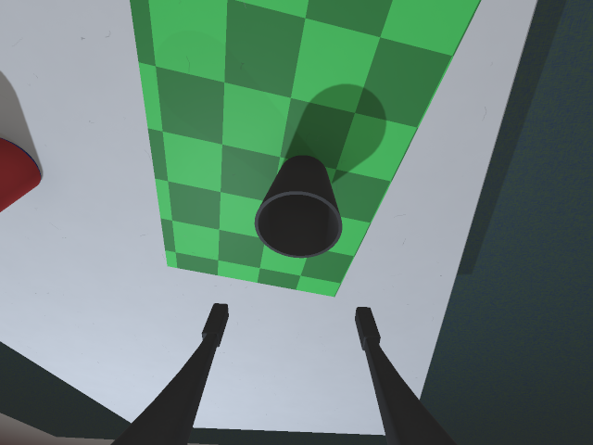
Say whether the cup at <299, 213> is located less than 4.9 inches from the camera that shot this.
No

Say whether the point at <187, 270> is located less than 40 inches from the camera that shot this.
Yes

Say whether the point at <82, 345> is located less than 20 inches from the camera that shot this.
No

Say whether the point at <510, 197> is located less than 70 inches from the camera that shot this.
Yes

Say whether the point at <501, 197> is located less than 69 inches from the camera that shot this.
Yes

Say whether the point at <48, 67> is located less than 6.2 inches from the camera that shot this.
No

